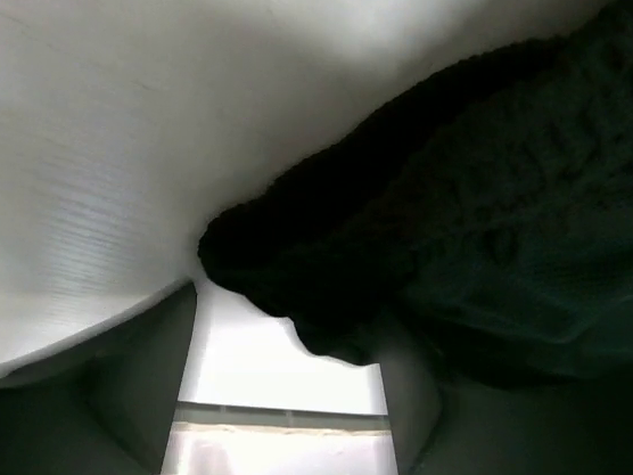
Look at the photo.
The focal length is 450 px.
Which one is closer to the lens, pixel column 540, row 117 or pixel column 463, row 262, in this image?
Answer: Pixel column 540, row 117.
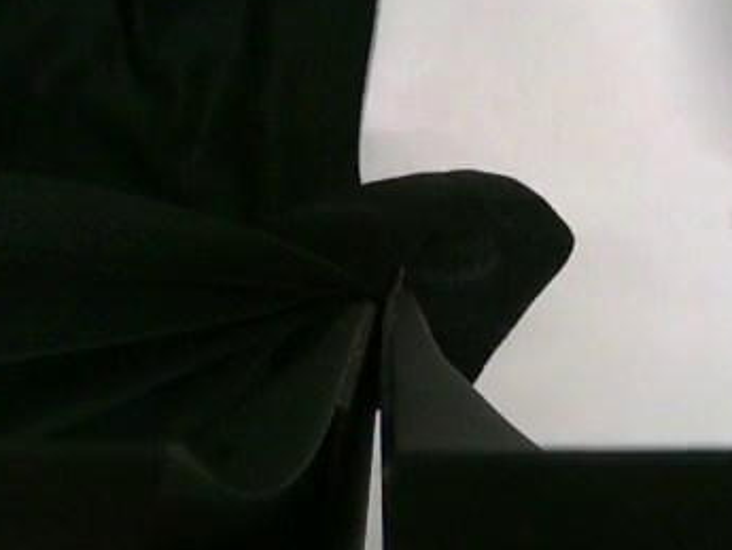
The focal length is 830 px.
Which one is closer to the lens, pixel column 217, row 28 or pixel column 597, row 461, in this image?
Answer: Pixel column 597, row 461.
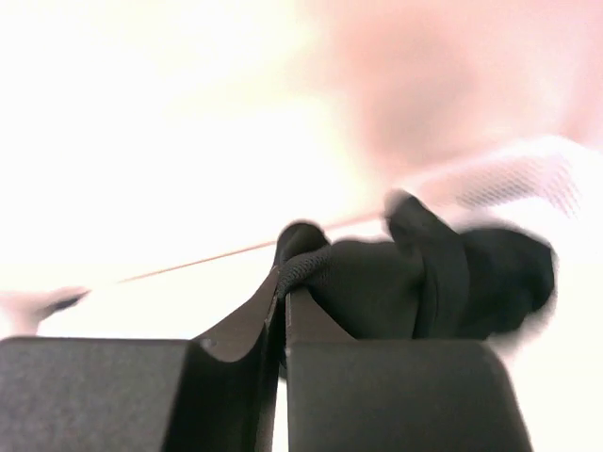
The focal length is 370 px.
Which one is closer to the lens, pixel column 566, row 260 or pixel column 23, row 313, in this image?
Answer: Pixel column 566, row 260.
